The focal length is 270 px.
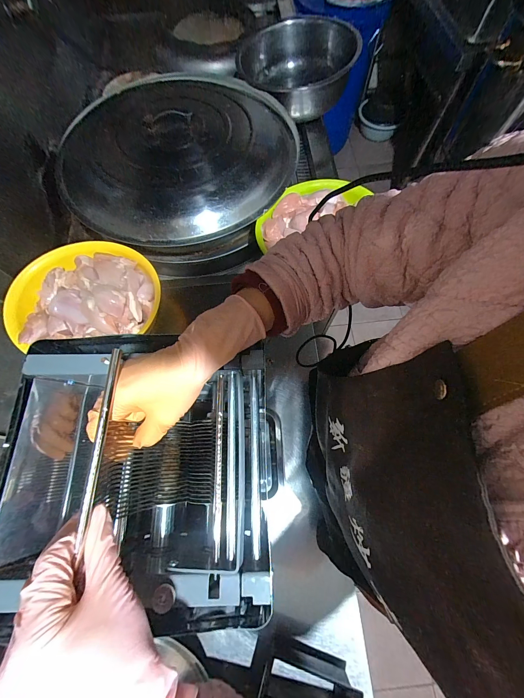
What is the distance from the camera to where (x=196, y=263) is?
2.474ft

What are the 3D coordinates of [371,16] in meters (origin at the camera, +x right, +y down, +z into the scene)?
(0.591, -1.799, 1.475)

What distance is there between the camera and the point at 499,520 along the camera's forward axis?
122 millimetres

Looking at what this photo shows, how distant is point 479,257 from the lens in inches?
5.90

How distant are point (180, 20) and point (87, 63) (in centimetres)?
55.0

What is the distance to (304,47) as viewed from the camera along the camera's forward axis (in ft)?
3.450

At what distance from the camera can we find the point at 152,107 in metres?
0.723

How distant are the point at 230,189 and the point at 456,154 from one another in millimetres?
1210

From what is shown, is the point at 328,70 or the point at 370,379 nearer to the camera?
the point at 370,379

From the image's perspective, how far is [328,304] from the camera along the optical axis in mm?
323

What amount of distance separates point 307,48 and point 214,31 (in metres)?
0.583

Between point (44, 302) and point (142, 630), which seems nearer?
point (142, 630)

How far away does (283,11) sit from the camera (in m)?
1.569

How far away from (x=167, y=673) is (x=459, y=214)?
0.362 metres

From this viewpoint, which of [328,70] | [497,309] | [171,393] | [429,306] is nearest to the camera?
[497,309]

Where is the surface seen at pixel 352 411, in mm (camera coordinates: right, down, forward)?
(82, 57, 247)

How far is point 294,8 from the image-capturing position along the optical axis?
1569mm

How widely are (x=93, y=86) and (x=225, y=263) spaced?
3.199 ft

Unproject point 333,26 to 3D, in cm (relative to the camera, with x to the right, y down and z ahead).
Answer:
(25.9, -116.7, 98.7)

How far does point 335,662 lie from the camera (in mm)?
456

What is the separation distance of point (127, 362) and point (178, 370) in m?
0.061

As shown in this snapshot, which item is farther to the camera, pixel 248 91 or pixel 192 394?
pixel 248 91

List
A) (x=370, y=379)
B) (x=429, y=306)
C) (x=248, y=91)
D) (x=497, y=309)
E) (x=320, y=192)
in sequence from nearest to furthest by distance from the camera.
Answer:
(x=497, y=309), (x=429, y=306), (x=370, y=379), (x=320, y=192), (x=248, y=91)
